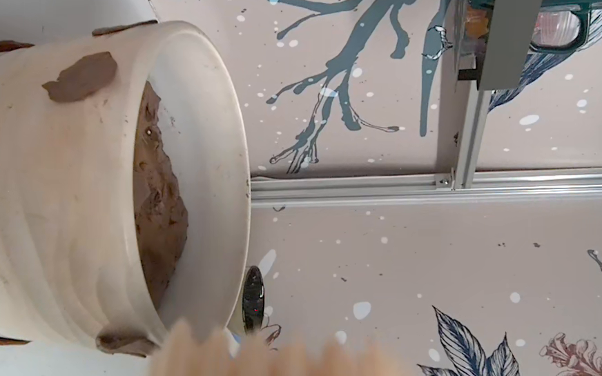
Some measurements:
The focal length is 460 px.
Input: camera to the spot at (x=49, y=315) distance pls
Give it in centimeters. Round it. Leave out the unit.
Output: 24
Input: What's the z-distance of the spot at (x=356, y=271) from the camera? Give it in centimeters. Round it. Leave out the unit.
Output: 89
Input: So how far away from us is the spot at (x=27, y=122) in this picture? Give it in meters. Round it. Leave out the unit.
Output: 0.23
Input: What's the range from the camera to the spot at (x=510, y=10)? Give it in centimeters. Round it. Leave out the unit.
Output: 42
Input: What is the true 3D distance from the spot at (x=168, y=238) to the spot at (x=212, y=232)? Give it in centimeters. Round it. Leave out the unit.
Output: 4
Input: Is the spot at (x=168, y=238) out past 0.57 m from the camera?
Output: No
